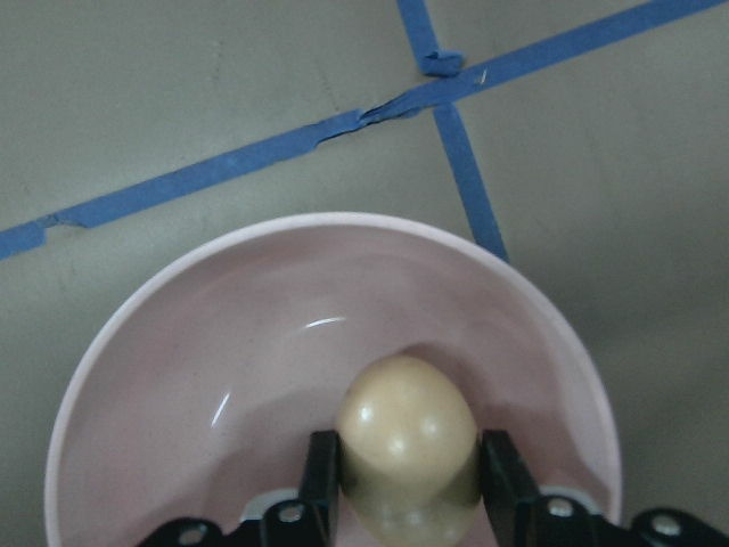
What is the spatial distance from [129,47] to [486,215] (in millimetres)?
148

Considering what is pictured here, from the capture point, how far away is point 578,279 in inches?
8.02

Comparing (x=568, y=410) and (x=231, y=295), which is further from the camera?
(x=231, y=295)

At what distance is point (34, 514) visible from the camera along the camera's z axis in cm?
20.5

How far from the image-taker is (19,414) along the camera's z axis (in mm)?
203

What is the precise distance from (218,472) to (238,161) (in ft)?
0.37

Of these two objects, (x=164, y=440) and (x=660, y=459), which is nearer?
(x=164, y=440)

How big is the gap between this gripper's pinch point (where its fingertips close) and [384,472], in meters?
0.02

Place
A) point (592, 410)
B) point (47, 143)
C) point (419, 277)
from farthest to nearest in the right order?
point (47, 143), point (419, 277), point (592, 410)

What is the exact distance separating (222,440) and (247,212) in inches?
3.31

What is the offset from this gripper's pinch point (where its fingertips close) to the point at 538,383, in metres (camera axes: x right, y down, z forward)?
(0.040, -0.025, 0.000)

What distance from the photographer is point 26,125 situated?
7.74 inches

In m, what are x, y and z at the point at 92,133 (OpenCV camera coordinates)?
(-0.104, -0.052, 0.197)

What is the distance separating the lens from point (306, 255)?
163mm

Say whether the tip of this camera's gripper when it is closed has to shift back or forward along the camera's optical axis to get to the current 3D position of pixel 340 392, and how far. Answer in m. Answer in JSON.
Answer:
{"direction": "forward", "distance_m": 0.034}

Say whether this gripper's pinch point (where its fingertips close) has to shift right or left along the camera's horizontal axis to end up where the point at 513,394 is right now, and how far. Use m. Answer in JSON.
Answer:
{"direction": "right", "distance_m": 0.035}

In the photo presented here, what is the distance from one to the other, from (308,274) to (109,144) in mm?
93

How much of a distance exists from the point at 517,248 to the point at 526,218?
1.2 cm

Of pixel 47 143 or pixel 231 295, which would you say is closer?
pixel 231 295

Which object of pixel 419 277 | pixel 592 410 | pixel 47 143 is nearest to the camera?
pixel 592 410

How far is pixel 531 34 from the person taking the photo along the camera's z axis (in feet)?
0.65

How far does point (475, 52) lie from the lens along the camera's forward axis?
0.20 metres

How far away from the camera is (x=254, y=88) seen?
0.20m

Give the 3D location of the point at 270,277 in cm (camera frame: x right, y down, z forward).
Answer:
(-3.3, 0.2, 17.3)

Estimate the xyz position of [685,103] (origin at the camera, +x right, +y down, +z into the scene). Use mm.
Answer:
(121, -65, 201)

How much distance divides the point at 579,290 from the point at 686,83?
0.290ft

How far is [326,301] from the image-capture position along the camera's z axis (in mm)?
187
